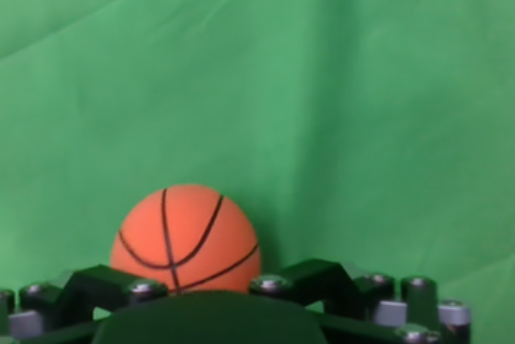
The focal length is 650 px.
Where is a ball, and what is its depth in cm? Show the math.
Location: (187, 246)
Edge pixels: (128, 214), (260, 268)
Size in pixels = √((260 - 128)² + (268 - 214)²) = 143 px
True size ≈ 5.5 cm
Distance = focal length × true size / size in pixels = 650 × 5.5 / 143 = 25.0 cm
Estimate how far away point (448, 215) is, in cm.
27.8
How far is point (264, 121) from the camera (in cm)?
28.4
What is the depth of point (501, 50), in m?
0.274
